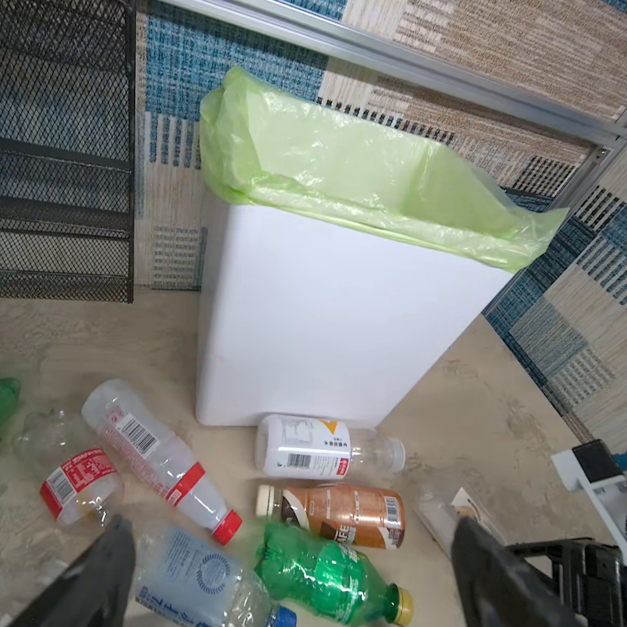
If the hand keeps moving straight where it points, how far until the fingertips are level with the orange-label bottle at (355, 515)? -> Looks like 7.9 in.
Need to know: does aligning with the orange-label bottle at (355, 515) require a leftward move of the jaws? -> no
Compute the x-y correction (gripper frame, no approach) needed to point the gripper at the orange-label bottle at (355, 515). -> Move the gripper 2.4 in right and 10.2 in down.
